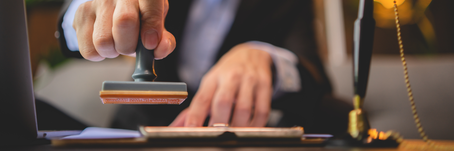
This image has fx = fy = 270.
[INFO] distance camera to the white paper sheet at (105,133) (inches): 11
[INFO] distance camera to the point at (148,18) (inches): 8
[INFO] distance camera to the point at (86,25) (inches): 8
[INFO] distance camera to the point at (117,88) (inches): 7
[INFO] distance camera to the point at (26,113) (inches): 8
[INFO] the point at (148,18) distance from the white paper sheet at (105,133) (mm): 137
